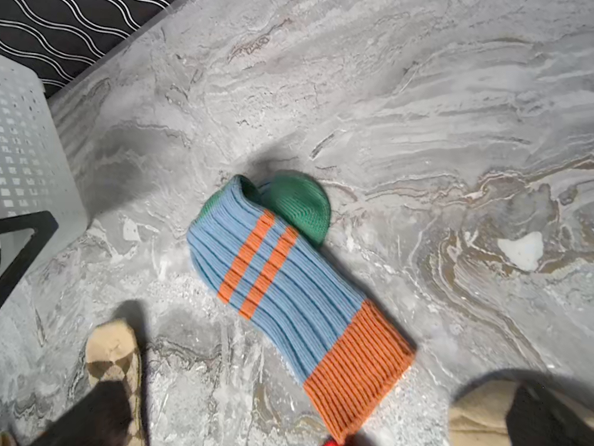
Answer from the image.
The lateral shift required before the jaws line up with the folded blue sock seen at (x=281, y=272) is 3.1 centimeters to the left.
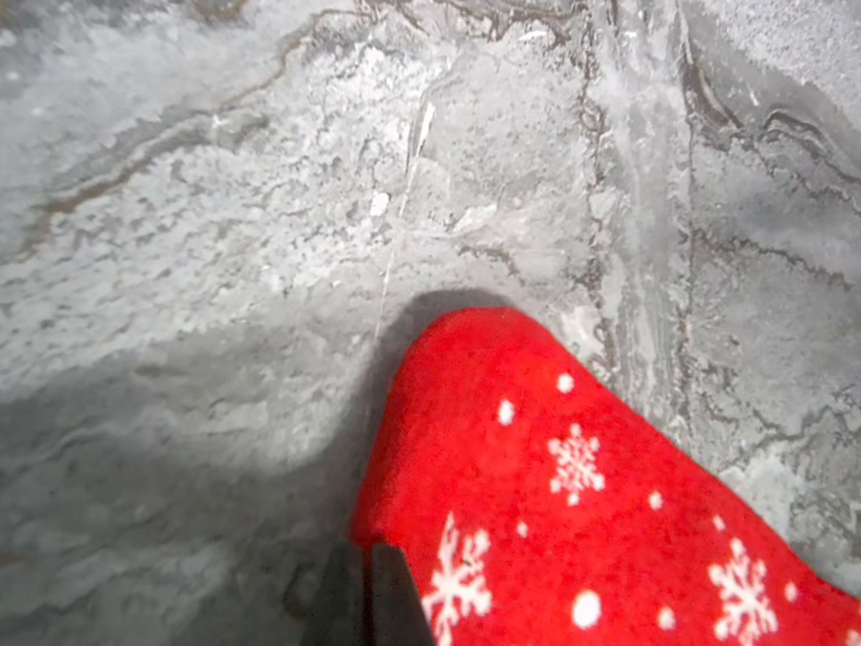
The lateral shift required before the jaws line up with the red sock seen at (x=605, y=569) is 5.1 centimeters to the right.
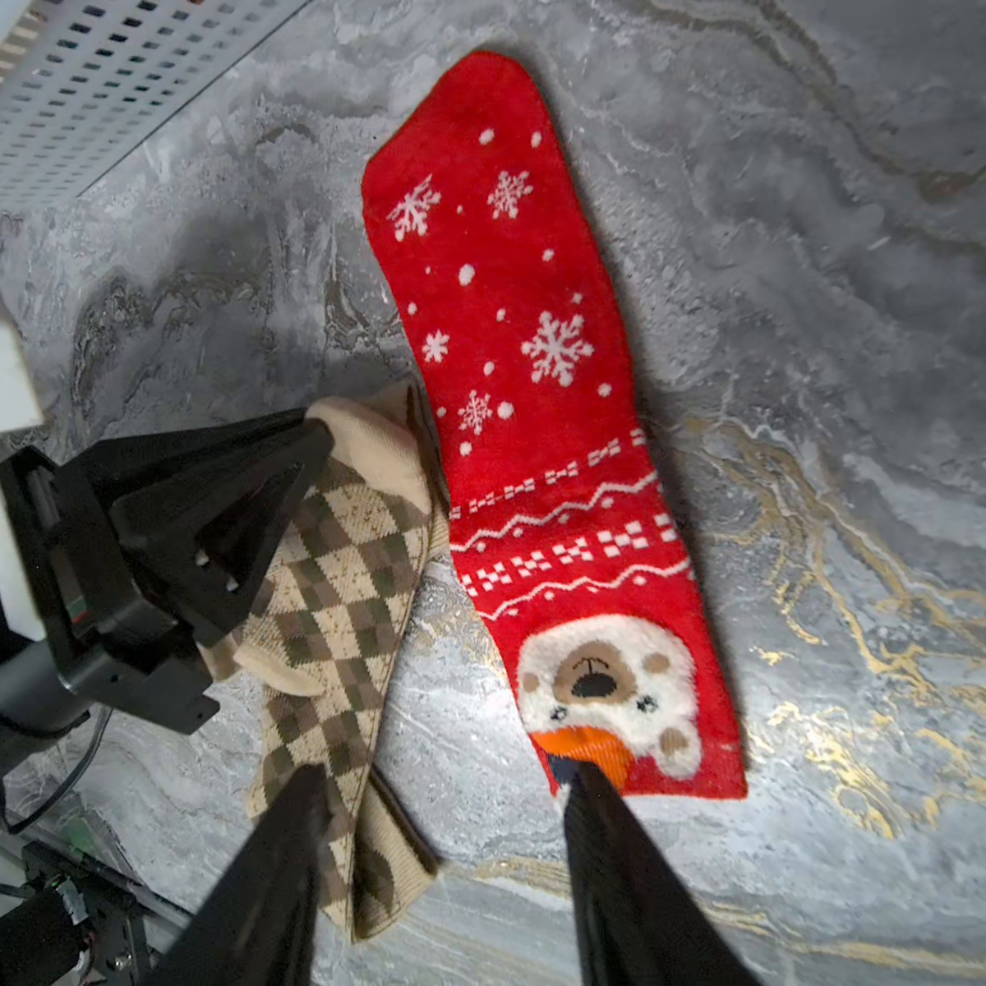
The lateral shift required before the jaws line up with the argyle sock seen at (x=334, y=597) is 5.7 centimeters to the left.
